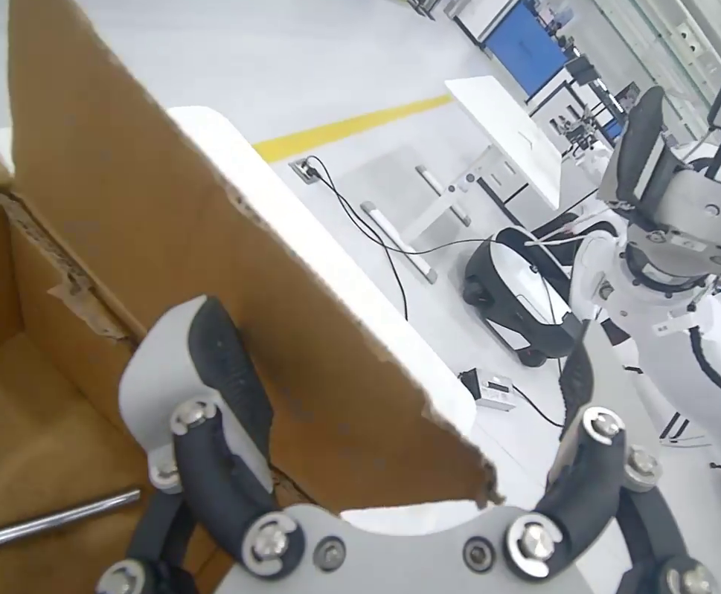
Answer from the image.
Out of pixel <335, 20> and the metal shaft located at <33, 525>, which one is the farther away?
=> pixel <335, 20>
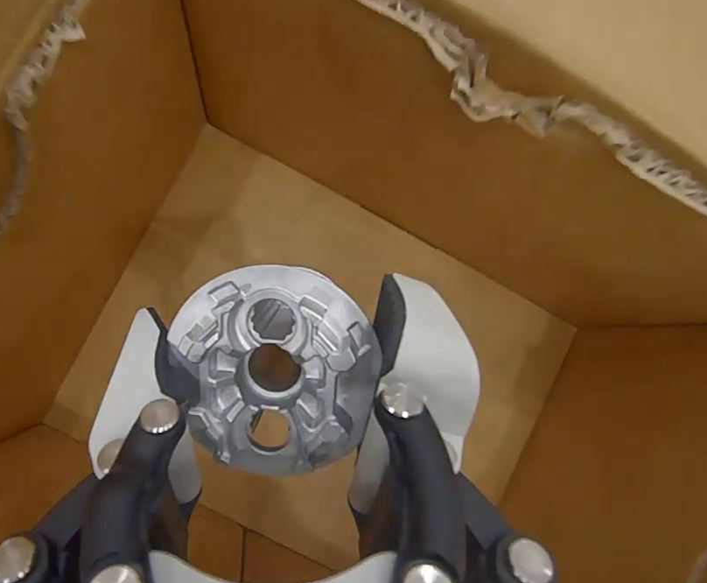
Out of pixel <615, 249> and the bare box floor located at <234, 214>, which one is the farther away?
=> the bare box floor located at <234, 214>
